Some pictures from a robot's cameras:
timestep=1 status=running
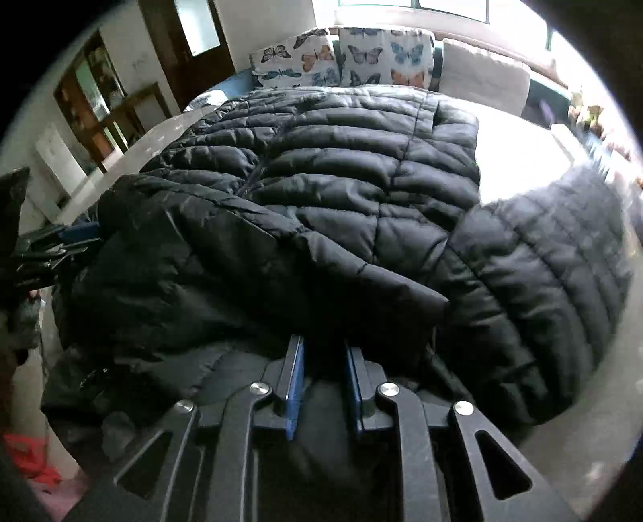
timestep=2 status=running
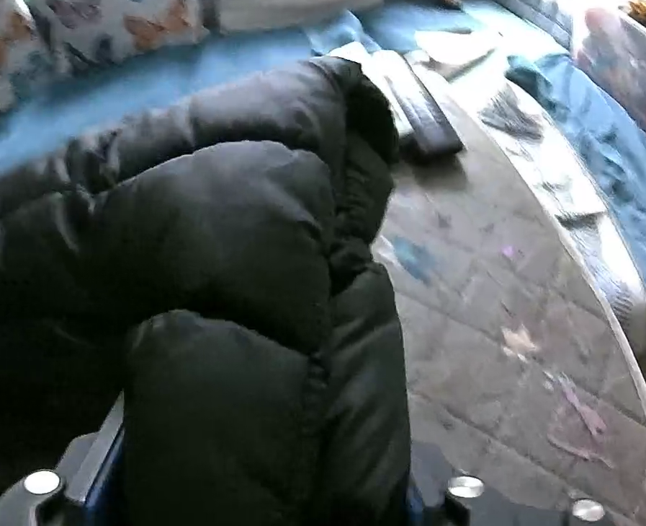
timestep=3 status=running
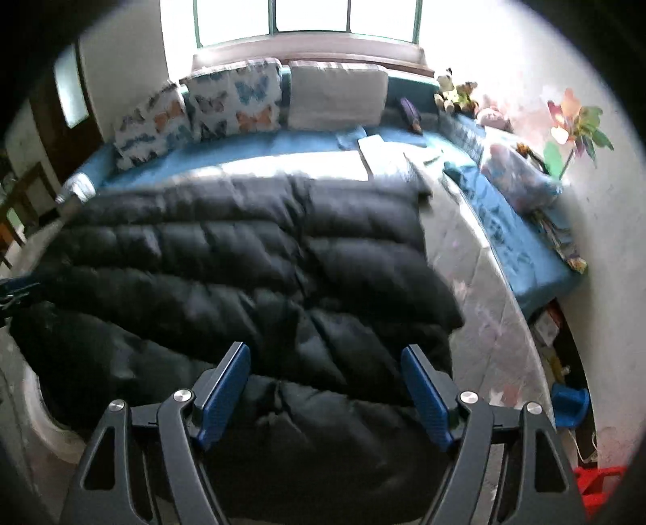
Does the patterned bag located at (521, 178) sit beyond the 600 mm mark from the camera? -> yep
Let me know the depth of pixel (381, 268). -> 121 mm
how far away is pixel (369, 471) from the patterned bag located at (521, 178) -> 1173 mm
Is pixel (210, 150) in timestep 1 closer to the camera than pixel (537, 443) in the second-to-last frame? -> nope
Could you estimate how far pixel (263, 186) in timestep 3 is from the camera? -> 157 mm
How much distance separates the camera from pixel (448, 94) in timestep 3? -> 1202 mm
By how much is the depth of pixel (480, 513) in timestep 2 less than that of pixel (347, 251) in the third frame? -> 59 mm
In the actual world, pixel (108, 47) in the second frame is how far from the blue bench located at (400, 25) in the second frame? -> 1043 mm
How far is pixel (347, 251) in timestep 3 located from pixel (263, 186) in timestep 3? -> 78 mm
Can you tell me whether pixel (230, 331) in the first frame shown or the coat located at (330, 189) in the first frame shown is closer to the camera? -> pixel (230, 331) in the first frame shown
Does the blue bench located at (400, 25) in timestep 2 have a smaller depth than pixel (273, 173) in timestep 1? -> nope
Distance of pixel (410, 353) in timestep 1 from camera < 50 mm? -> nope
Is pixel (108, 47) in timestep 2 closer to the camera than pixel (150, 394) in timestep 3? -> nope
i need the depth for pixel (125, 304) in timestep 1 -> 122 mm
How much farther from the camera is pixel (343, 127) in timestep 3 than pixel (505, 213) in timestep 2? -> 1074 mm
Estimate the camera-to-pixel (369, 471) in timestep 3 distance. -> 85 mm
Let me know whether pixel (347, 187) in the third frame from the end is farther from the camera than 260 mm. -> nope
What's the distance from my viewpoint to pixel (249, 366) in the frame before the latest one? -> 89 mm
